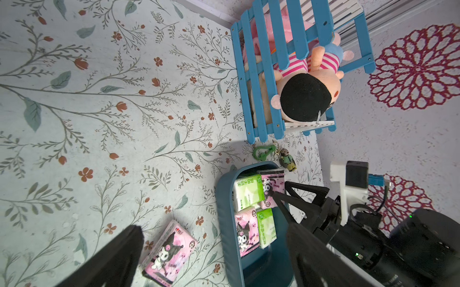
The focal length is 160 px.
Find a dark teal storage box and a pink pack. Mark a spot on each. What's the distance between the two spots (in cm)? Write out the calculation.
Dark teal storage box: at (264, 268), depth ≈ 36.9 cm
Pink pack: at (165, 260), depth ≈ 24.0 cm
Gap across the image ≈ 21.3 cm
Depth gap = 36.9 - 24.0 = 12.9 cm
Total distance = √(gap across the image² + depth gap²) = √(21.3² + 12.9²) = 24.9 cm
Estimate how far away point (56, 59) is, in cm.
22.5
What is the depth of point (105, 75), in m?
0.257
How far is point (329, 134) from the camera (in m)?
0.658
